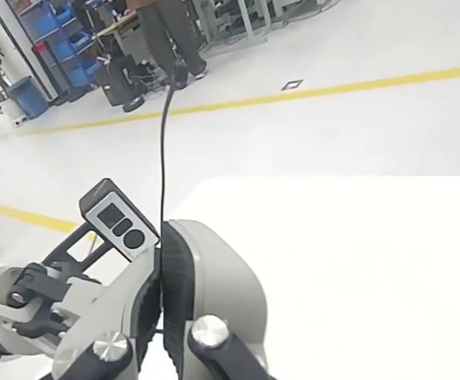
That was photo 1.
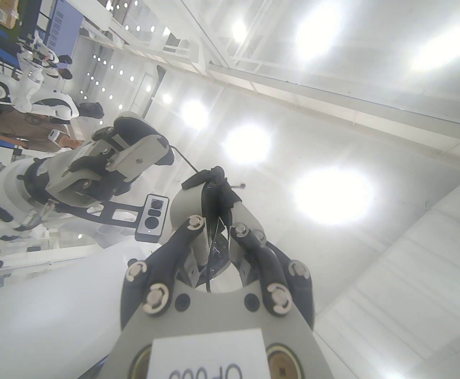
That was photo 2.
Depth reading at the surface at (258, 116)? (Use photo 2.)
The camera is 12.7 ft from the surface at (258, 116).
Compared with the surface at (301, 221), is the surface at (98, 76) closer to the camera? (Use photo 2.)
no
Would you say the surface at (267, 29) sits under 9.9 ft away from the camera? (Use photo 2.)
no
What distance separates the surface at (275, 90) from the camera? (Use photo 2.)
It's roughly 11.8 ft from the lens.
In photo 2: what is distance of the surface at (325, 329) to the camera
11.1 ft from the camera.
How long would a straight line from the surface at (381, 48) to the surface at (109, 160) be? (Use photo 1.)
Looks like 6.8 ft.
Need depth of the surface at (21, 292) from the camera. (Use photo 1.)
0.6 ft, roughly.
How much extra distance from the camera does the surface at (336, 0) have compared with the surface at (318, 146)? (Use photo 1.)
The surface at (336, 0) sits 6.3 ft further back.
